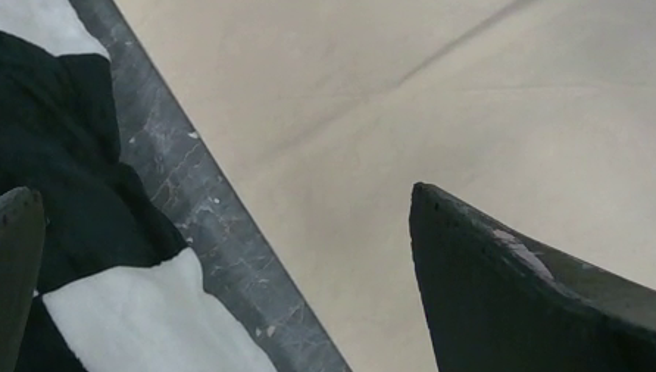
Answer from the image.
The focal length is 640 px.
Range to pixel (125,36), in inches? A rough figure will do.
It's roughly 18in from the lens.
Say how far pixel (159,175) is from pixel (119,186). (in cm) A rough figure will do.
Best guess: 8cm.
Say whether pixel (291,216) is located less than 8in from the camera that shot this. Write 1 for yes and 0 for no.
0
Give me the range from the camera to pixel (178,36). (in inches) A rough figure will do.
It's 18in away.
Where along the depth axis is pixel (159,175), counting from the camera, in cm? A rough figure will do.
43cm from the camera.
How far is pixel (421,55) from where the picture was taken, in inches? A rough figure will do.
18in.
